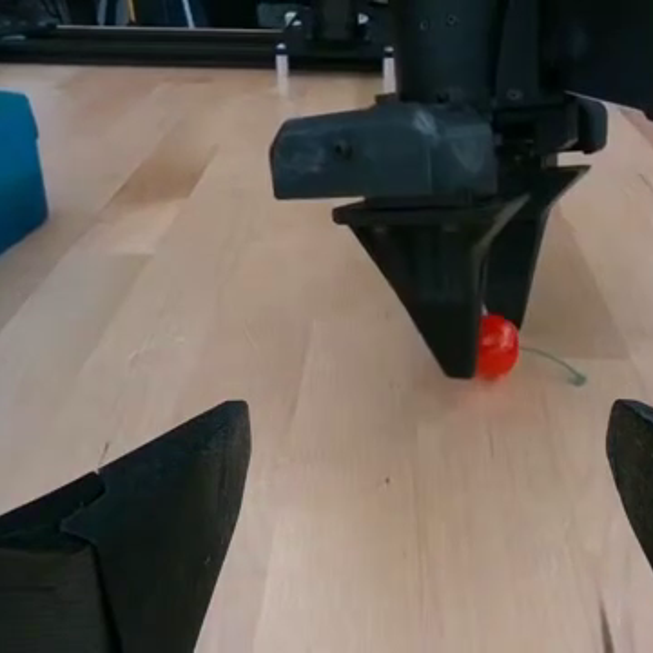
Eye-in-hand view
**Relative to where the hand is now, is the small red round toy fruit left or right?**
right

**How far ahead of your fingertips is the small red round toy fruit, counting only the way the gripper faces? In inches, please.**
about 4.7 inches

